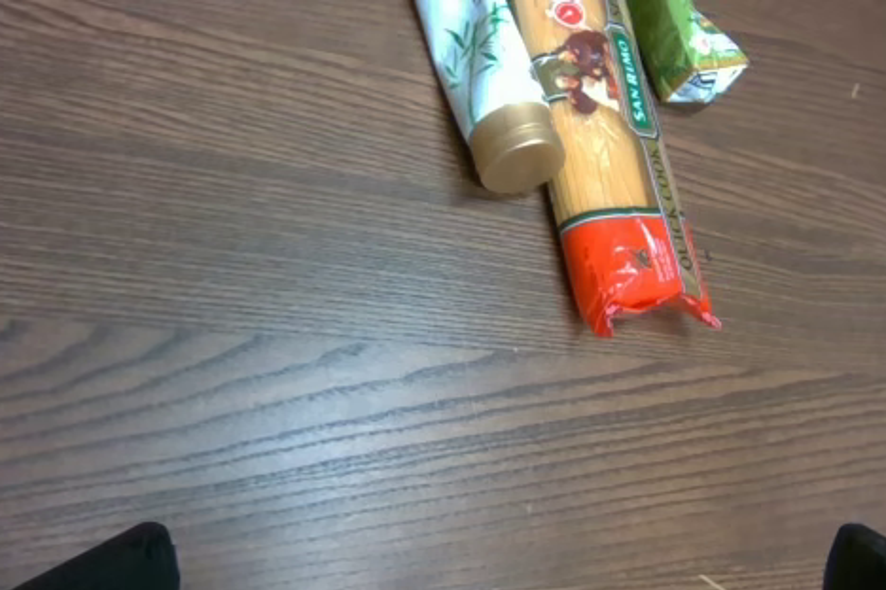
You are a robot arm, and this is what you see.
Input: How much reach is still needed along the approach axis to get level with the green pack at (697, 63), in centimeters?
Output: 35.6 centimeters
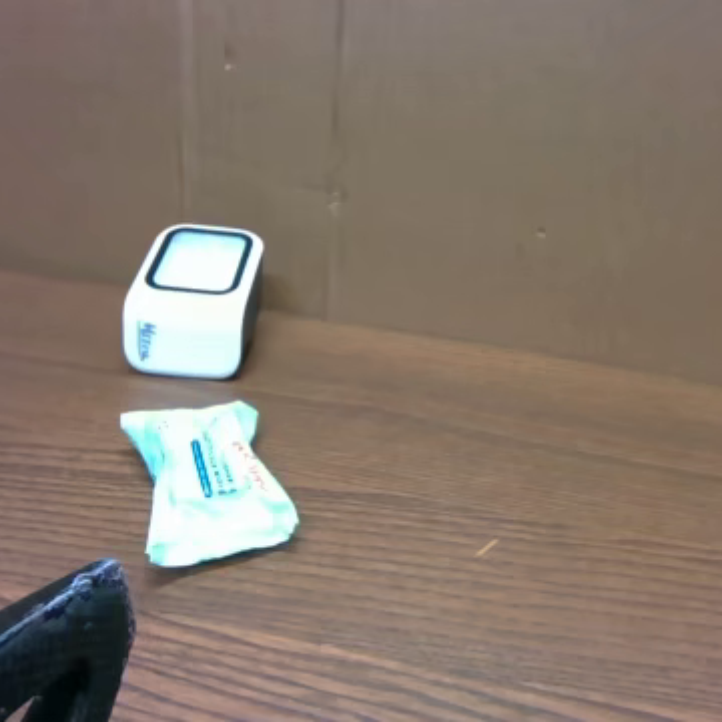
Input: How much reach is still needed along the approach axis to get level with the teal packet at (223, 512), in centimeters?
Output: 19.9 centimeters
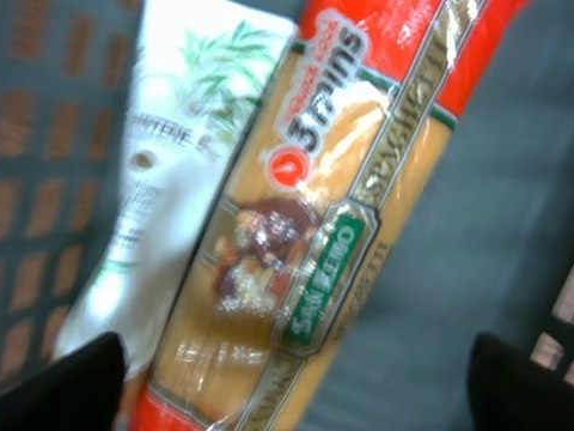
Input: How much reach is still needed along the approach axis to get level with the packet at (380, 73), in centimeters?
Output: 10.0 centimeters
